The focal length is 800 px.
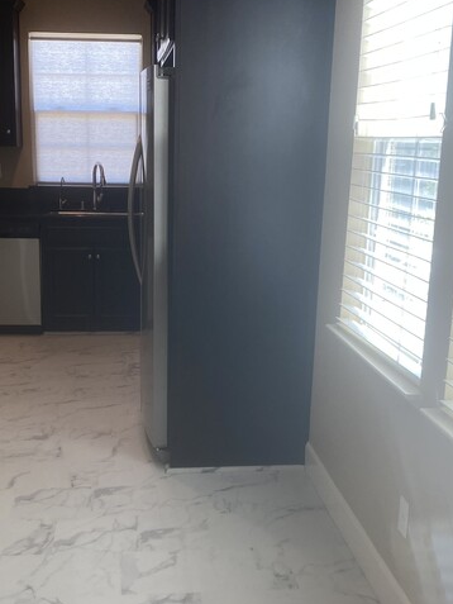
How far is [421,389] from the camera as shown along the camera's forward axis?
7.37 ft

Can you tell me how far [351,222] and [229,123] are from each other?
0.64 metres

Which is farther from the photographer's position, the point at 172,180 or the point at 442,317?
the point at 172,180

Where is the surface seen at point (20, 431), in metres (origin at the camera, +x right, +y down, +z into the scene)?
(-1.03, 0.64, 3.91)

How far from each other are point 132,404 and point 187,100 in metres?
1.85

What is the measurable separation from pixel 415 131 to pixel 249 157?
972mm

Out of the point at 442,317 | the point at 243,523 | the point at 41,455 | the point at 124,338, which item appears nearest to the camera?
the point at 442,317

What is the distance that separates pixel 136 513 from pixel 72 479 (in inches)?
17.0

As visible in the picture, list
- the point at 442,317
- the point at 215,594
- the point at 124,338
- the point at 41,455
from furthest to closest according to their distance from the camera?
the point at 124,338, the point at 41,455, the point at 215,594, the point at 442,317

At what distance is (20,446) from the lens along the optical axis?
372cm

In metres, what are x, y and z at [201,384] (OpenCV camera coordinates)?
(-0.11, 0.35, 3.38)

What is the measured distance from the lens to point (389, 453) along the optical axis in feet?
8.17

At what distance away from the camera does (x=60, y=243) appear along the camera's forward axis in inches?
223

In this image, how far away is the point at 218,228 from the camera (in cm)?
325

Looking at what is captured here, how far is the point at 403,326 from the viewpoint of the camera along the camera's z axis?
7.99ft

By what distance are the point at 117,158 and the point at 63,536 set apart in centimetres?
393

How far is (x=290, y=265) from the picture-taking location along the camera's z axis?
10.9ft

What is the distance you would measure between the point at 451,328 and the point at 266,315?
134 centimetres

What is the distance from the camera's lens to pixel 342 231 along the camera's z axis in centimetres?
304

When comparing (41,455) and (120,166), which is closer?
(41,455)

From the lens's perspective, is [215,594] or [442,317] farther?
[215,594]

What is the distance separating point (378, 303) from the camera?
269 cm

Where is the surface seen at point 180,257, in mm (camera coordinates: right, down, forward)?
(-189, -178, 3254)
